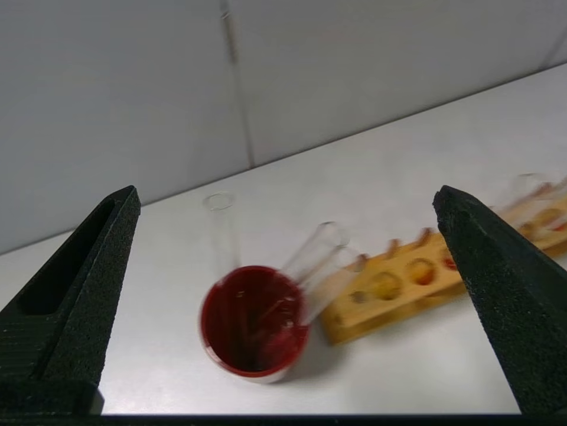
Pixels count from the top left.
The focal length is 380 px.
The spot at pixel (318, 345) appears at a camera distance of 35.6 cm.
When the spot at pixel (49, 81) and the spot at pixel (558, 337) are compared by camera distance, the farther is the spot at pixel (49, 81).
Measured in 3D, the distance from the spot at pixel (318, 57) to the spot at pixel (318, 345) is 26.6 cm.
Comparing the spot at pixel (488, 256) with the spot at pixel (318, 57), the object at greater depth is the spot at pixel (318, 57).
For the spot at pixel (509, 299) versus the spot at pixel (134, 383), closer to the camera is the spot at pixel (509, 299).
